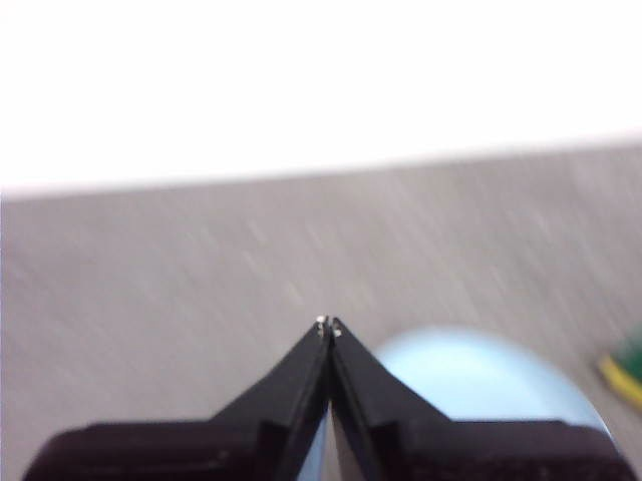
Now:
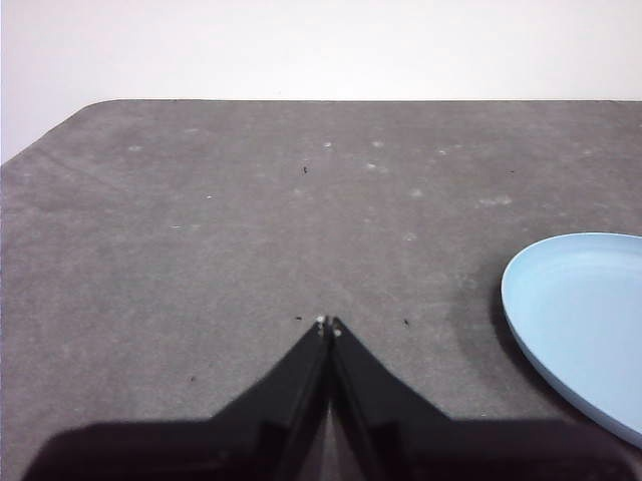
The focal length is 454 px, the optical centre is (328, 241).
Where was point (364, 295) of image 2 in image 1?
hidden
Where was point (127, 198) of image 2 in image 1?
[14, 341]
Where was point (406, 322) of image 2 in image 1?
hidden
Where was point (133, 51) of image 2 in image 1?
[6, 154]
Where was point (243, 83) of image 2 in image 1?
[126, 174]
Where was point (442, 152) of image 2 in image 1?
[319, 241]
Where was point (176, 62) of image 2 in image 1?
[53, 161]
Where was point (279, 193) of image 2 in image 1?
[168, 313]
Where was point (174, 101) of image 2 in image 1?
[54, 198]
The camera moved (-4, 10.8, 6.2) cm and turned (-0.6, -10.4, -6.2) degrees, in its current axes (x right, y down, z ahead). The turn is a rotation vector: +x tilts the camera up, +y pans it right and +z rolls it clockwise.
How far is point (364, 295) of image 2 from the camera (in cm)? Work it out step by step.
Match in image 1: hidden, so can't triangulate
Depth by eye ~ 33.3 cm
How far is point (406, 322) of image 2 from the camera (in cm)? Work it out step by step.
Match in image 1: hidden, so can't triangulate
Depth by eye ~ 31.0 cm
